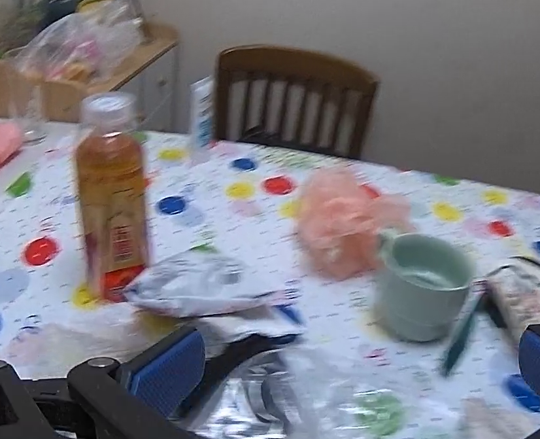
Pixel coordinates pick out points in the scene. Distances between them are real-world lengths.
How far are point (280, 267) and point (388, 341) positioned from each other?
145 millimetres

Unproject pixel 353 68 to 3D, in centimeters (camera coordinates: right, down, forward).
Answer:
(21.3, -40.3, 125.2)

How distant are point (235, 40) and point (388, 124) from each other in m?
0.52

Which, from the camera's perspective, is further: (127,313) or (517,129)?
(517,129)

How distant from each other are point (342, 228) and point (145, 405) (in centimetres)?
40.6

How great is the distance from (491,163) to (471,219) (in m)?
0.90

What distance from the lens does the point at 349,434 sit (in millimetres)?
351

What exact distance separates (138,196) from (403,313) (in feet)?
0.84

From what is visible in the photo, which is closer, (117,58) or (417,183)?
(417,183)

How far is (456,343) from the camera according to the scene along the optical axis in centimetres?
44.1

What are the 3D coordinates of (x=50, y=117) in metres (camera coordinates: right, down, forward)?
(-0.402, -0.177, 0.808)

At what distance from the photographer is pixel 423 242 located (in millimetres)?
465

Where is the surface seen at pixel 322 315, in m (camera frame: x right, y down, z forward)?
(0.050, 0.093, 0.469)

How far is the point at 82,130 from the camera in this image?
15.19 inches

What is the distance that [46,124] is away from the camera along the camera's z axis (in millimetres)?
793

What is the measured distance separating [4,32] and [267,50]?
70.7 centimetres

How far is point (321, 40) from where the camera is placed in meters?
1.30

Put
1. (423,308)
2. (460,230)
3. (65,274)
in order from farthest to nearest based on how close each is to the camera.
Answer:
1. (460,230)
2. (65,274)
3. (423,308)

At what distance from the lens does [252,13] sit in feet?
4.20

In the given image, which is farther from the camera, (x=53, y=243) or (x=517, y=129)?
(x=517, y=129)

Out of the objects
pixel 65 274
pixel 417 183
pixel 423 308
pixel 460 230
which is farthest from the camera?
pixel 417 183

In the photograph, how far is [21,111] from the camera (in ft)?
2.33

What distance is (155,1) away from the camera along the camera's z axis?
4.192ft
